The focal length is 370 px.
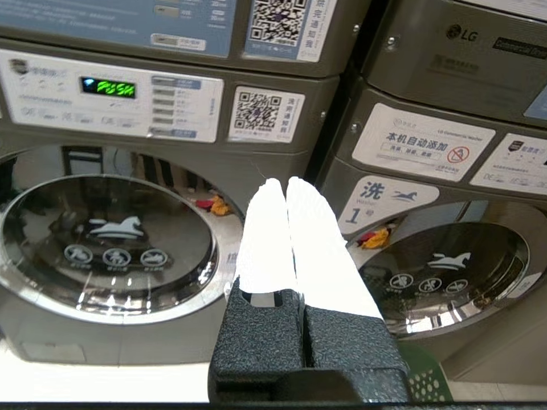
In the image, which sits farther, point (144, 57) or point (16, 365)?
point (16, 365)

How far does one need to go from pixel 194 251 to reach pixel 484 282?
2.280 feet

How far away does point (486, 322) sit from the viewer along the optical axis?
1051mm

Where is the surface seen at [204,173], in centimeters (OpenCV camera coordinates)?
(-11.5, -5.1, 61.2)

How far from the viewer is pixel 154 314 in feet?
2.929

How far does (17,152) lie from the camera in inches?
21.20

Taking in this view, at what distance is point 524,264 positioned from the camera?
86.6cm

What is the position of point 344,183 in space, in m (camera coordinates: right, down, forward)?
(0.122, -0.038, 0.656)

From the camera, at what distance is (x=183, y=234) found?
730 mm

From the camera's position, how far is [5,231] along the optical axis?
0.663m

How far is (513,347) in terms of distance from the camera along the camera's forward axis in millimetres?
1159

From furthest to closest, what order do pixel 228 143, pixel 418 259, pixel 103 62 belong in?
pixel 418 259, pixel 228 143, pixel 103 62

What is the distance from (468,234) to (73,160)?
0.749 m

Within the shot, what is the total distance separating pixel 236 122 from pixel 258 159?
8.1 cm

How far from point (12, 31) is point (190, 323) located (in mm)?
757

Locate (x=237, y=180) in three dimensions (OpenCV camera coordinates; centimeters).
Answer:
(-6.2, -4.1, 63.7)

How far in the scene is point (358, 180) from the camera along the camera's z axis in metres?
0.641

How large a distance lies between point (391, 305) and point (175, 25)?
0.812 metres

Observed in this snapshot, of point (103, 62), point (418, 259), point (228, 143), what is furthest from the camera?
point (418, 259)

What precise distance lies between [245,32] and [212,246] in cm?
44.0

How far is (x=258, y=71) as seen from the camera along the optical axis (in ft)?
1.638

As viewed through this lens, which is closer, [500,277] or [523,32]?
[523,32]
